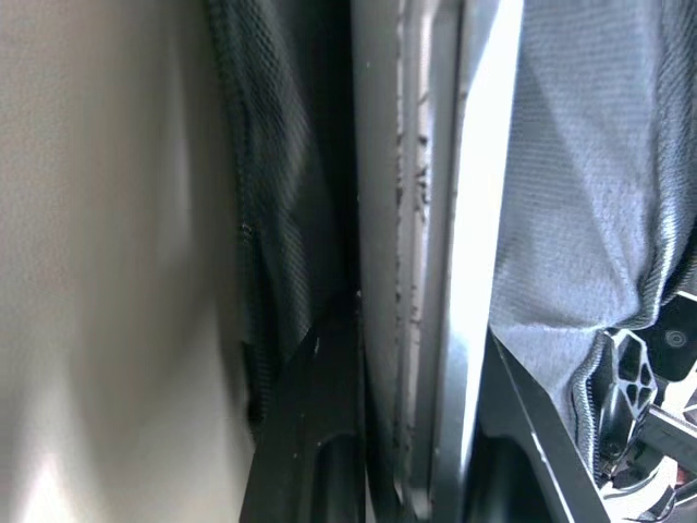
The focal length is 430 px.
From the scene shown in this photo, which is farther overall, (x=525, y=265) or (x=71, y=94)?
(x=525, y=265)

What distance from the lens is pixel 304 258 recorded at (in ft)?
0.27

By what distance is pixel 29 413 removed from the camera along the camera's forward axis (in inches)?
3.07

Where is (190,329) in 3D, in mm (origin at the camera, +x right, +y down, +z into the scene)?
(-34, 16, 94)

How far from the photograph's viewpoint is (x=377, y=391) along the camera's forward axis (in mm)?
62

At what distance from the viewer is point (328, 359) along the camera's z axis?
0.223 feet

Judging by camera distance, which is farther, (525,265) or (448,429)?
(525,265)

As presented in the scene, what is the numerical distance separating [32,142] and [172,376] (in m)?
0.05

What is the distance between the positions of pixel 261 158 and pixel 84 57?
0.03 metres

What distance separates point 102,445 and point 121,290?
0.03m

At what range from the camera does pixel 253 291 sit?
8.7 centimetres

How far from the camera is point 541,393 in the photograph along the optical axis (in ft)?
0.22

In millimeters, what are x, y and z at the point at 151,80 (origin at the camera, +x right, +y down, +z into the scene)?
(-34, -31, 75)

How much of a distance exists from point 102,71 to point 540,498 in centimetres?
9.2

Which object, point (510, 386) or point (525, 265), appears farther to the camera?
point (525, 265)

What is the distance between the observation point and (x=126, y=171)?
0.08 m

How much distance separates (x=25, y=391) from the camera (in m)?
0.08

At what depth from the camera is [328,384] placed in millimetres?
65

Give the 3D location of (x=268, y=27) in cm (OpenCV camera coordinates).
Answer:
(-1.2, -3.5, 6.6)

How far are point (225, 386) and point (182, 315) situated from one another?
2.4 cm

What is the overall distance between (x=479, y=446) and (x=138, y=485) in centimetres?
7.9
